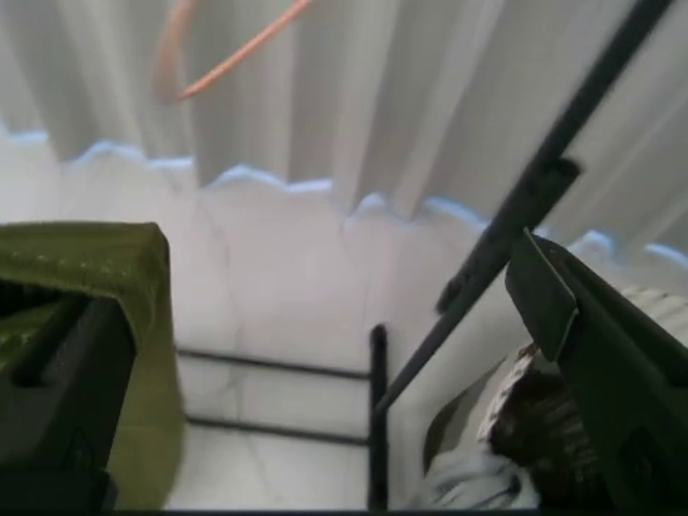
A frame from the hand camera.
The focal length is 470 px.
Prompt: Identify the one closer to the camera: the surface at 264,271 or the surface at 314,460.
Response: The surface at 314,460

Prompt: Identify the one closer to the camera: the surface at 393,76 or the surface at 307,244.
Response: The surface at 393,76

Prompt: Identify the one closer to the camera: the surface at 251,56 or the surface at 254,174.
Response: The surface at 251,56

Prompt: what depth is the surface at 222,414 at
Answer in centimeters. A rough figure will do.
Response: 94 cm

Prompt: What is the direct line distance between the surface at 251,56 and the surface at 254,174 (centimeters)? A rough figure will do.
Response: 36 cm

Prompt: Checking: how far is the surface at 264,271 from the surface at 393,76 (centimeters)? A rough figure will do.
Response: 54 cm

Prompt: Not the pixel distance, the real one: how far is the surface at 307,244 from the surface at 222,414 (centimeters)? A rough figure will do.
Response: 48 cm

